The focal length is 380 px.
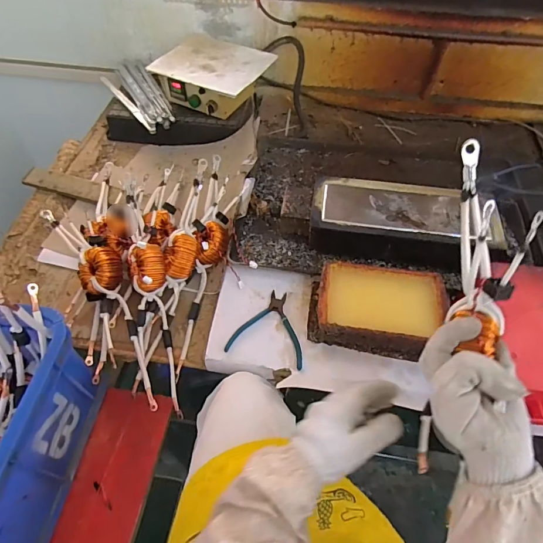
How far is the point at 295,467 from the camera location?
1.219 feet

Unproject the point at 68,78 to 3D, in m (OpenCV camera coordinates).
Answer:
(-0.705, -0.670, 1.332)

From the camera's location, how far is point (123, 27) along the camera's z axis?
1.049 metres

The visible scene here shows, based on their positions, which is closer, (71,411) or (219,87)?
(71,411)

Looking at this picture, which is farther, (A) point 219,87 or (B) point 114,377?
(A) point 219,87

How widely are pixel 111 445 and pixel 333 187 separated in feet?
1.957

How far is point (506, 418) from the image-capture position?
325 millimetres

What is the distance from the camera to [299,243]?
0.767 m

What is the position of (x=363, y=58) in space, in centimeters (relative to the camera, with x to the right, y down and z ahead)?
(23.6, -54.7, 98.9)

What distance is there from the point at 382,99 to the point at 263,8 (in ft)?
1.260

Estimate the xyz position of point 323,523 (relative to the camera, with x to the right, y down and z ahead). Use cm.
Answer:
(6.4, 31.0, 47.1)

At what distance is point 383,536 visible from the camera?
0.482 meters

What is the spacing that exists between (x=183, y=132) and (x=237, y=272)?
0.461 meters

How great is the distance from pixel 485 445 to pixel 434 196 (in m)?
0.518

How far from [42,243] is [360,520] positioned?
77.0cm

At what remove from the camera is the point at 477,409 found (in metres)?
0.328

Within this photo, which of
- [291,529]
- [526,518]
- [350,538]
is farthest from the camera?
[350,538]

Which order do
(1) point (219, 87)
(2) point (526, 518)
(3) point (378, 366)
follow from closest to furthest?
(2) point (526, 518)
(3) point (378, 366)
(1) point (219, 87)

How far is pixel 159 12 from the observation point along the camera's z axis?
3.338 feet

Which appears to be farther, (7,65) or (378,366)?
(7,65)

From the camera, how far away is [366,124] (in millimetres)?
1024

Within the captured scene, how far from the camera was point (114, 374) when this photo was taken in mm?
680

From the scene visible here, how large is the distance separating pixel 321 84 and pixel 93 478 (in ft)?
3.420
